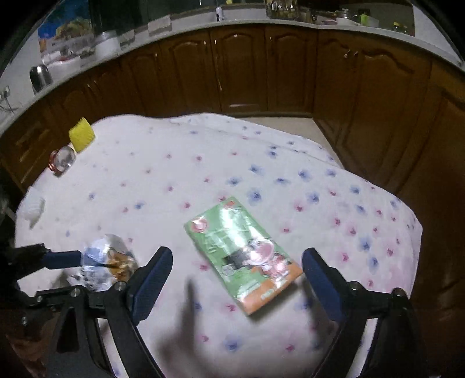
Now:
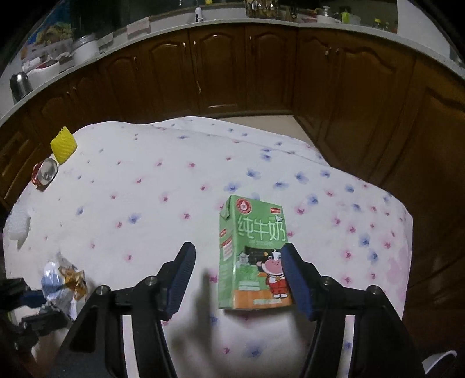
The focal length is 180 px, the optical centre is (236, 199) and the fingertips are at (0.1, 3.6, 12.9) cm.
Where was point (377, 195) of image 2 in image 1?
[384, 199]
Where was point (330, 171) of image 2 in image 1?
[337, 171]
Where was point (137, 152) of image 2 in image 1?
[149, 145]
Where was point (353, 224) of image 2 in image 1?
[354, 226]
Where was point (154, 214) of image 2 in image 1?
[157, 202]
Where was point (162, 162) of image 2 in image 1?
[171, 155]
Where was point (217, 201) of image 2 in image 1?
[218, 193]
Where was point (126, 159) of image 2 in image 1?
[139, 151]
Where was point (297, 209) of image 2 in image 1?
[296, 206]
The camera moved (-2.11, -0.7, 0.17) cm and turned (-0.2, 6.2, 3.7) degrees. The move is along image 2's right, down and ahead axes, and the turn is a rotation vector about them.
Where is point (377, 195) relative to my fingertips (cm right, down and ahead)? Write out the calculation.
Match in image 1: (384, 199)
Lens distortion: large, but it mostly cancels out here
With the camera's turn undone = (384, 199) rotated by (0.2, -6.2, -3.7) degrees = (354, 190)
Shift in x = 354 − 377 = -23 px
Pixels from centre = 354 − 236 = 118 px
Depth = (focal length × move right − pixels from centre × move ahead) ÷ shift = (180 × (-2.11) − 118 × 0.17) ÷ (-23) = (-379.8 − 20.06) ÷ (-23) = -399.86 ÷ (-23) = 17.4 cm
Right of the camera ≈ 17.7 cm
Down from the camera ≈ -0.4 cm
From the fingertips = (right, down, depth) − fingertips = (17.7, -0.4, 17.4) − (0.1, 3.6, 12.9) = (17.6, -4.0, 4.5) cm
Would closing now pinch that exact spot? no
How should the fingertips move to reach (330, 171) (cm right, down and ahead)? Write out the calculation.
Match in image 1: (337, 171)
Lens distortion: large, but it mostly cancels out here
With the camera's turn undone = (337, 171) rotated by (0.2, -6.2, -3.7) degrees = (311, 166)
Shift in x = 311 − 330 = -19 px
Pixels from centre = 311 − 236 = 75 px
Depth = (focal length × move right − pixels from centre × move ahead) ÷ shift = (180 × (-2.11) − 75 × 0.17) ÷ (-19) = (-379.8 − 12.75) ÷ (-19) = -392.55 ÷ (-19) = 20.7 cm
Right of the camera ≈ 12.1 cm
Down from the camera ≈ -3.6 cm
From the fingertips = (right, down, depth) − fingertips = (12.1, -3.6, 20.7) − (0.1, 3.6, 12.9) = (12.0, -7.2, 7.8) cm
Would closing now pinch that exact spot? no
